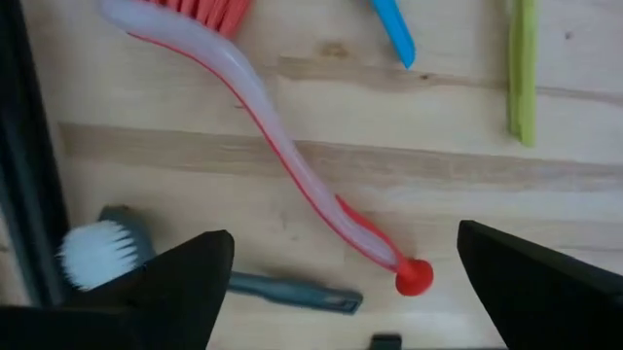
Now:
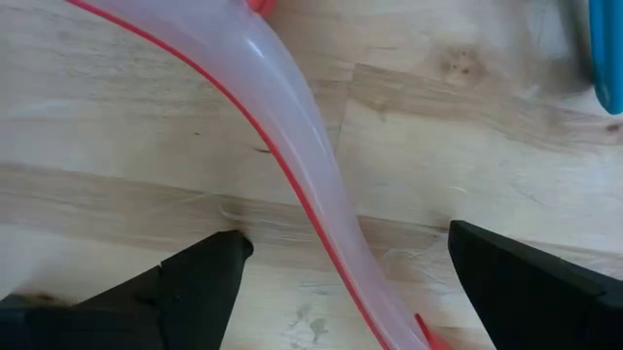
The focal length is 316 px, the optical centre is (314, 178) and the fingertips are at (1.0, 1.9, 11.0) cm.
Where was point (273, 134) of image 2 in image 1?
[245, 100]
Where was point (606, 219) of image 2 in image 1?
[431, 127]
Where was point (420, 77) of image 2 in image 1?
[313, 60]
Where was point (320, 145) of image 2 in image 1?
[268, 104]
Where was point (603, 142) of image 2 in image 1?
[422, 85]
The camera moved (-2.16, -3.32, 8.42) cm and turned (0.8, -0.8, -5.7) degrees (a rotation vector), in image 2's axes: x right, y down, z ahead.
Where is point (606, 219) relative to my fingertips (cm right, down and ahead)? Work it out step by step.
In image 1: (431, 127)
Lens distortion: small
Without the rotation = (431, 127) rotated by (-0.8, 0.8, 5.7) degrees = (440, 143)
Disparity in x = 440 - 606 = -166 px
Pixels from centre = 440 - 314 = 126 px
Depth = (focal length · move right - pixels from centre · move ahead) / disparity = (316 · (-2.16) - 126 · 8.42) / (-166) = (-682.56 - 1060.92) / (-166) = -1743.48 / (-166) = 10.5 cm
Right of the camera ≈ 9.9 cm
Down from the camera ≈ 1.4 cm
From the fingertips = (right, down, depth) - fingertips = (9.9, 1.4, 10.5) - (1.0, 1.9, 11.0) = (8.9, -0.5, -0.5) cm
Would closing now pinch that exact spot? no
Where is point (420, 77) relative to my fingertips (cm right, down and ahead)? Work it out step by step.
In image 1: (313, 60)
Lens distortion: small
Without the rotation = (313, 60) rotated by (-0.8, 0.8, 5.7) degrees = (329, 66)
Disparity in x = 329 - 420 = -91 px
Pixels from centre = 329 - 314 = 15 px
Depth = (focal length · move right - pixels from centre · move ahead) / disparity = (316 · (-2.16) - 15 · 8.42) / (-91) = (-682.56 - 126.3) / (-91) = -808.86 / (-91) = 8.9 cm
Right of the camera = (x - centre x) · depth / focal length = (420 - 314) · 8.9 / 316 = 3.0 cm
Down from the camera = (y - centre y) · depth / focal length = (77 - 178) · 8.9 / 316 = -2.8 cm
From the fingertips = (right, down, depth) - fingertips = (3.0, -2.8, 8.9) - (1.0, 1.9, 11.0) = (2.0, -4.7, -2.1) cm
Would closing now pinch that exact spot? no
